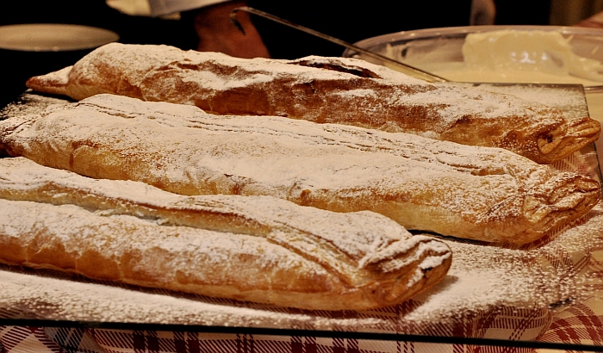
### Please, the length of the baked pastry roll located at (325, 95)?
It comes to about 400 millimeters.

